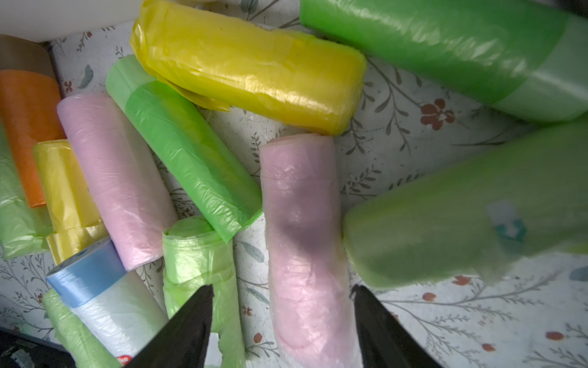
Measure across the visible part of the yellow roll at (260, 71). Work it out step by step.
Physical size ≈ 14.6 cm
Edges: (130, 41), (360, 94)
Size in pixels = √((360 − 130)² + (94 − 41)²) = 236 px
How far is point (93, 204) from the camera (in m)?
0.182
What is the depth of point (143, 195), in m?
0.166
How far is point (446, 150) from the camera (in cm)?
13.6
